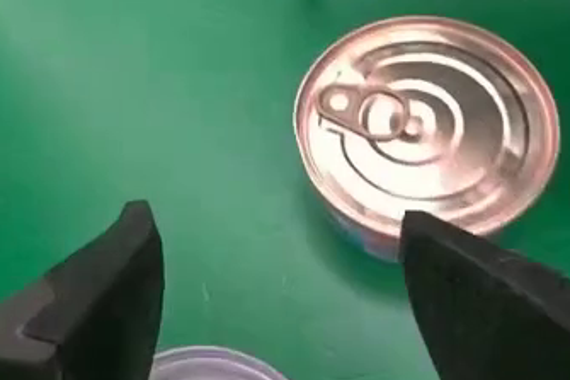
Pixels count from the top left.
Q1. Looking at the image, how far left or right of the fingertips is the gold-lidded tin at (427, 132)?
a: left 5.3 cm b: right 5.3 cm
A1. b

